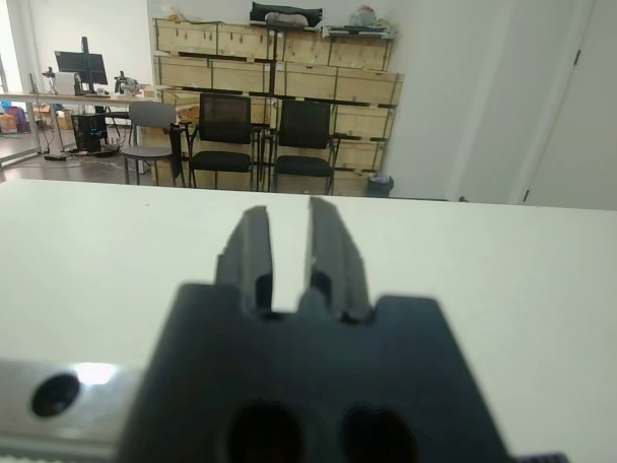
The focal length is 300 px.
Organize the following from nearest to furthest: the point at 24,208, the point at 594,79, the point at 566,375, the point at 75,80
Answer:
the point at 566,375, the point at 24,208, the point at 594,79, the point at 75,80

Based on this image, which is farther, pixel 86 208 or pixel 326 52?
pixel 326 52

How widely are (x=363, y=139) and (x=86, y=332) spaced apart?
2771mm

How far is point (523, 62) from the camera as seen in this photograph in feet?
7.670

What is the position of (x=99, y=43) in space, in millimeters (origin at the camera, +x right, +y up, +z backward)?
(-2183, 1978, -2990)

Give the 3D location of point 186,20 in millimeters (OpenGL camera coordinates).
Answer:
(-979, 1688, -2346)

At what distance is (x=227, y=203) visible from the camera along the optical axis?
539 mm

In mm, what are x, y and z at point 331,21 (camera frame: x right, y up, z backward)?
(199, 1851, -2678)

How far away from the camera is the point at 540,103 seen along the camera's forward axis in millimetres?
2391

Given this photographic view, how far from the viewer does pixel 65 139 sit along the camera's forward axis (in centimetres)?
349.4

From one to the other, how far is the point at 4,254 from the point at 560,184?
2.924 m

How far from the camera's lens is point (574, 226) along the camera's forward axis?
615 mm

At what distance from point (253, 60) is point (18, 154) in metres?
2.608

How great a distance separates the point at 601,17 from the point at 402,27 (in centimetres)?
134.9

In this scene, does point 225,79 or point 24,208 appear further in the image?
point 225,79

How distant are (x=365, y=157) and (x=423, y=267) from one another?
100.53 inches

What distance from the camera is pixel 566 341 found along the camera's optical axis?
298mm

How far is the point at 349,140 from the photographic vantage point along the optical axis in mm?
2739

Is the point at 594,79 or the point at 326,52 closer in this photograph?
the point at 594,79

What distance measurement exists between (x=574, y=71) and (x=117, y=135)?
4718 mm

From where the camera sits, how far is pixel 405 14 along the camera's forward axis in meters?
2.546

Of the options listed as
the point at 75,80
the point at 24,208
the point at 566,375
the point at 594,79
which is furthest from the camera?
the point at 75,80

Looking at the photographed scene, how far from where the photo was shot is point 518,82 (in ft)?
7.826
